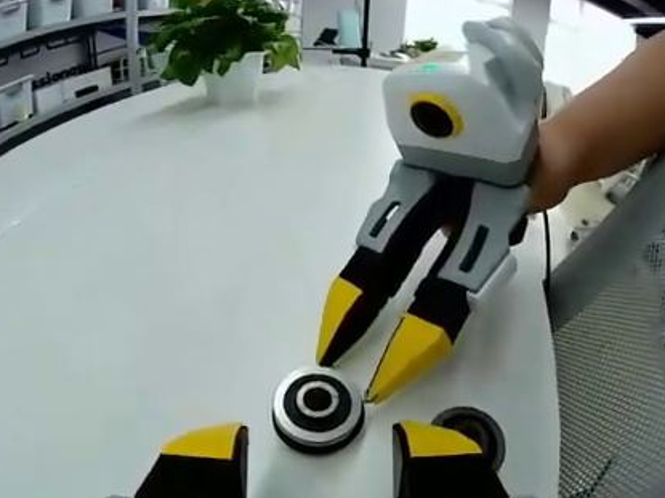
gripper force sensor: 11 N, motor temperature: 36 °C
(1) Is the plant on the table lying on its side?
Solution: No, it's upright.
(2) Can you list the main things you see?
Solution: Two grippers, two round parts, a potted plant, shelves, a person's arm
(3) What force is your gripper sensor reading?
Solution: 11 N
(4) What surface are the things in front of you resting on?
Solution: They are resting on a smooth white tabletop.
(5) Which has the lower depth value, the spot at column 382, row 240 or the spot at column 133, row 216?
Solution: the spot at column 382, row 240
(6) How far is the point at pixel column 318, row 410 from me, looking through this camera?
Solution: 14.0 cm
